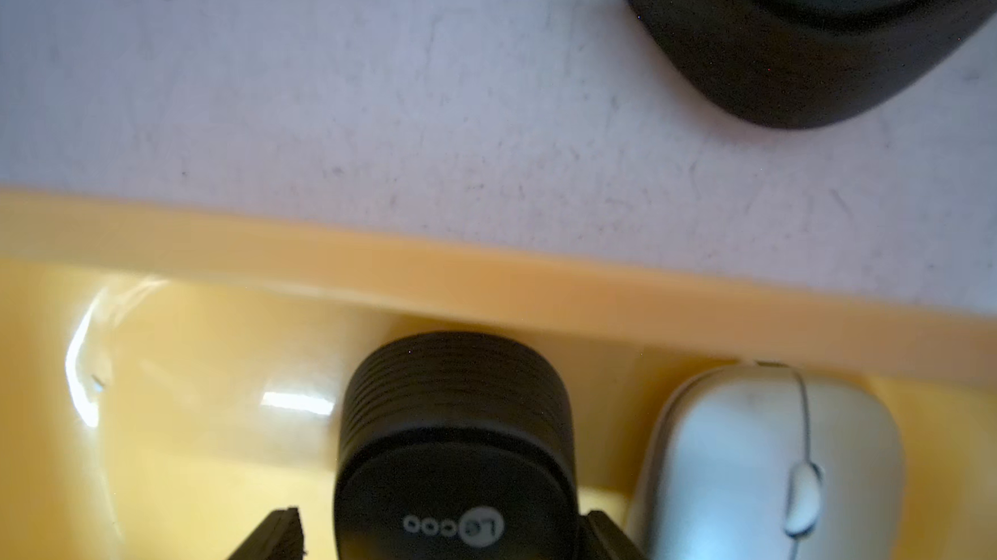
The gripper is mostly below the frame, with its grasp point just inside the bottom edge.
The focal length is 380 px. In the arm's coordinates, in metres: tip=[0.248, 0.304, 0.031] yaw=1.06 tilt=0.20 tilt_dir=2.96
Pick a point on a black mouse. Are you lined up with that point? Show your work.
Black mouse: at (454, 478)
Spot straight below the gripper: (448, 534)
Offset right in the image ≈ 0.002 m
Offset up in the image ≈ 0.022 m
Image right, in the arm's axes = (cos(yaw), sin(yaw)) = (cos(1.06), sin(1.06)) = (0.489, 0.872)
Image up, in the arm's axes = (-sin(yaw), cos(yaw)) = (-0.872, 0.489)
Move = offset right × image right + offset up × image up = 0.002 × (0.489, 0.872) + 0.022 × (-0.872, 0.489) = (-0.018, 0.013) m
New position = tip + move = (0.248, 0.304) + (-0.018, 0.013) = (0.230, 0.317) m
Length of the move = √((-0.018)² + 0.013²) = 0.022 m
Lined up (within 0.02 m)? 0.022 ≥ 0.02, so no
